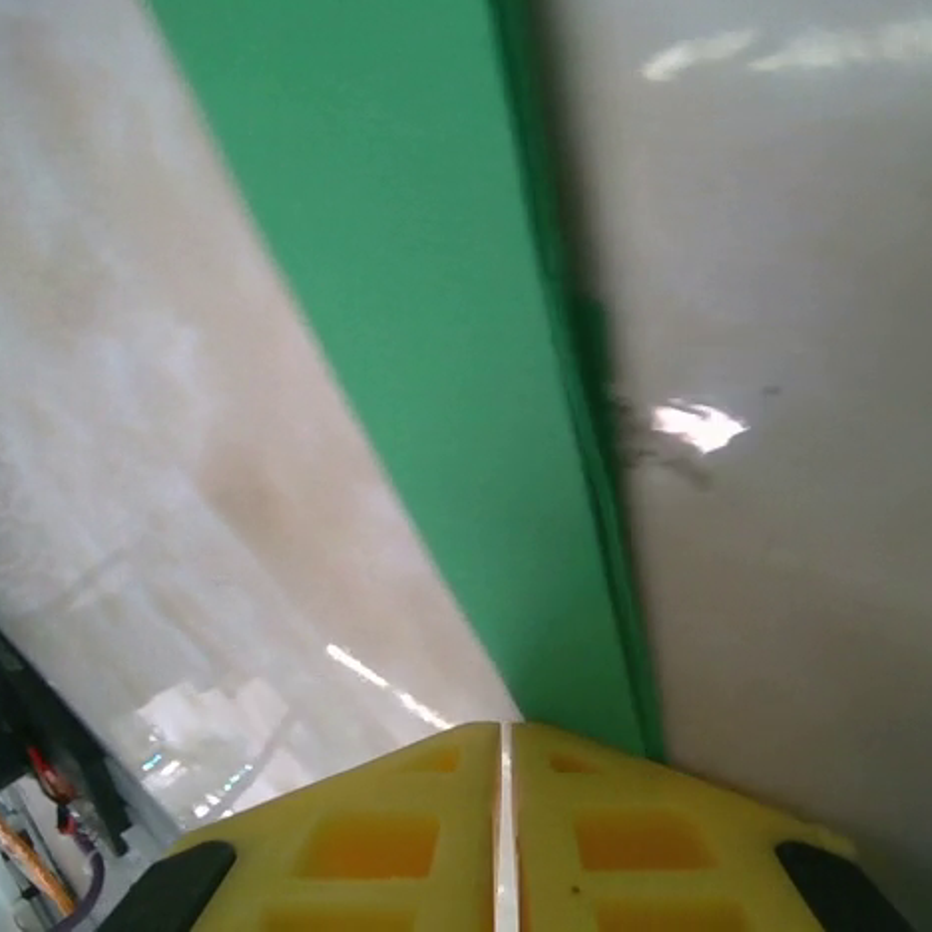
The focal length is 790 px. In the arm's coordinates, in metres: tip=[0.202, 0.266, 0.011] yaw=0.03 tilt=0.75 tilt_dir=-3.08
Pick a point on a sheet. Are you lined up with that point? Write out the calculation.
Sheet: pixel (445, 315)
Spot straight below the gripper: (516, 752)
Error right in the image: about -0.005 m
Error up in the image: about 0.053 m
Image right, in the arm's axes = (cos(yaw), sin(yaw)) = (cos(0.03), sin(0.03)) = (1.000, 0.030)
Image up, in the arm's axes = (-sin(yaw), cos(yaw)) = (-0.030, 1.000)
Move = error right * image right + error up * image up = -0.005 * (1.000, 0.030) + 0.053 * (-0.030, 1.000) = (-0.007, 0.053) m
Goal = tip + move = (0.202, 0.266) + (-0.007, 0.053) = (0.195, 0.319) m
Distance to move = sqrt((-0.007)^2 + 0.053^2) = 0.053 m
Lined up (within 0.02 m)? 0.053 >= 0.02, so no
